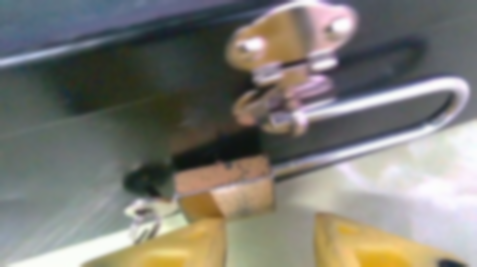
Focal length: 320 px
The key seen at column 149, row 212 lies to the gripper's left.
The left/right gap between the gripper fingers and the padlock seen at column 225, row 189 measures 1.2 cm to the left.
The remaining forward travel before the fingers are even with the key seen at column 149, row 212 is 0.8 cm.
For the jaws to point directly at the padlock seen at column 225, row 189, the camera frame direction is up.
